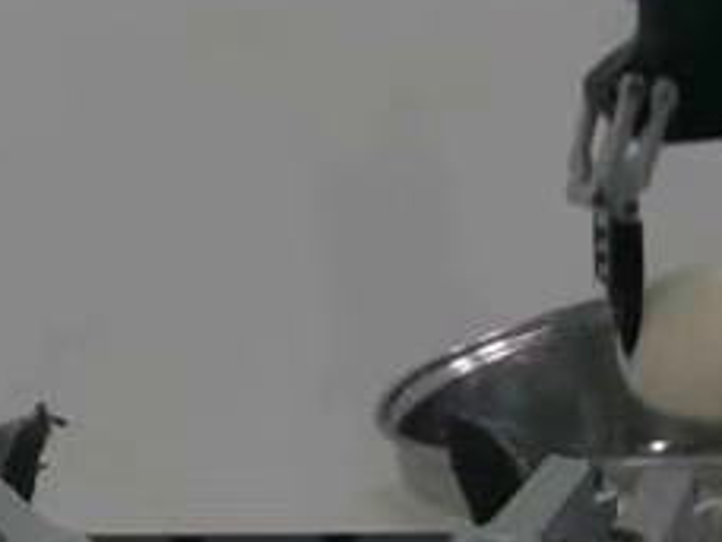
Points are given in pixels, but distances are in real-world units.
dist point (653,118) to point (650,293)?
roughly 7.1 cm
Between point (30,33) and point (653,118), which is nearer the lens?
Point (653,118) is in front.
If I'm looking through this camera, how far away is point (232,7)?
About 65.2 cm from the camera.
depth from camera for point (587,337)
About 51.1 cm from the camera.
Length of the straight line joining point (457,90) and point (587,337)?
Somewhere around 23.3 cm.
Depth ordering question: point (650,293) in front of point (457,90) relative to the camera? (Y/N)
Y
